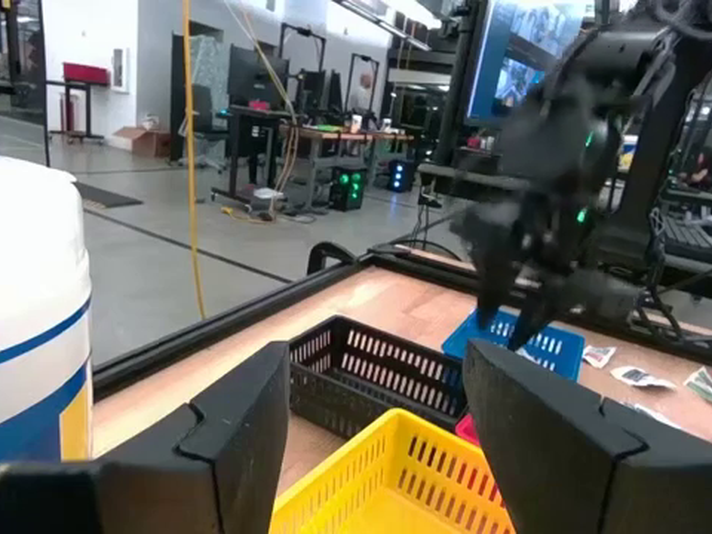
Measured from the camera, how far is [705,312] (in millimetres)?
977

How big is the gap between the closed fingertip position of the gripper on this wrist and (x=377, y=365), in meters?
0.35

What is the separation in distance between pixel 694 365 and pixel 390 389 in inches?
17.50

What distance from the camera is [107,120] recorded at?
17.695ft

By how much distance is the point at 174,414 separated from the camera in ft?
0.23

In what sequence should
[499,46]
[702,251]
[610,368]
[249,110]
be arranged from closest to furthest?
[610,368]
[702,251]
[499,46]
[249,110]

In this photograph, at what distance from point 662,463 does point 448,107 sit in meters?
1.20

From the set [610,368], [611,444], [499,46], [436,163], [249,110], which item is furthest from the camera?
[249,110]

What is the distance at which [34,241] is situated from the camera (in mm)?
118

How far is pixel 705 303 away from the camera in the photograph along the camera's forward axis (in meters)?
0.98

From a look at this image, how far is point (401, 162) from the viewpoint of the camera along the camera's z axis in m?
5.93

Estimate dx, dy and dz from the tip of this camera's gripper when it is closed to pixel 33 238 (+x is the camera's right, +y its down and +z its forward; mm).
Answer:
(-86, -28, 7)

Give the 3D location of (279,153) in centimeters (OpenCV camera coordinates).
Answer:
(-83.6, -123.1, 518.8)

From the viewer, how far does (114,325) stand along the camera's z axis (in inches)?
84.82

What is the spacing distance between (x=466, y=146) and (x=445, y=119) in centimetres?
9.4

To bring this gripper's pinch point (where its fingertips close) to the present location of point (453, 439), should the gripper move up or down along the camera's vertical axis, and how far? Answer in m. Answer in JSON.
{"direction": "down", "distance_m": 0.088}

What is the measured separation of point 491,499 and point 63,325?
26.5cm

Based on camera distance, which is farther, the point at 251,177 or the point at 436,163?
the point at 251,177

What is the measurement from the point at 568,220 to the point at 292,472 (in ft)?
0.93

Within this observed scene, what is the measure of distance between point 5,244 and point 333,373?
1.218 ft

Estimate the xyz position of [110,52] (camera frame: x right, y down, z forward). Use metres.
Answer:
(-2.667, -2.329, 5.055)

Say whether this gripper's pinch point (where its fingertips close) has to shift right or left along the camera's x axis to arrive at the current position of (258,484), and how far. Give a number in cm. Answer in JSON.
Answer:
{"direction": "left", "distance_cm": 2.0}

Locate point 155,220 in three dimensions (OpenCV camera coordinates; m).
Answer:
(-1.601, -0.372, 3.732)

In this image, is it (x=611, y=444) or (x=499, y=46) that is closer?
(x=611, y=444)

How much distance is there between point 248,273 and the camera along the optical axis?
10.208ft

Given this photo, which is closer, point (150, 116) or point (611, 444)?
point (611, 444)

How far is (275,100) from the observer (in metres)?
4.55
